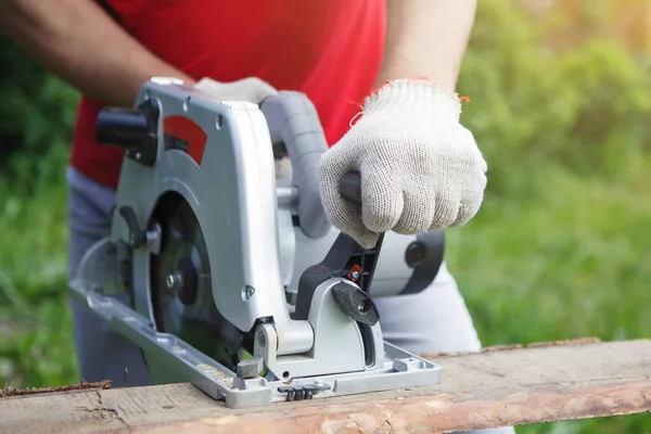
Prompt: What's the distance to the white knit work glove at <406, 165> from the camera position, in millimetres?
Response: 1135 mm

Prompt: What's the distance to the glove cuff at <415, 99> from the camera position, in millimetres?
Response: 1210 mm

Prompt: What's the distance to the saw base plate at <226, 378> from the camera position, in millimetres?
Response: 1158 mm

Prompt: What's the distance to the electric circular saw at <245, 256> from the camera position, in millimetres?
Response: 1185 mm

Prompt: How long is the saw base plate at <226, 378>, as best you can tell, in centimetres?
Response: 30.2 cm

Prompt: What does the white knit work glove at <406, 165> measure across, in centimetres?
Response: 11.5 cm

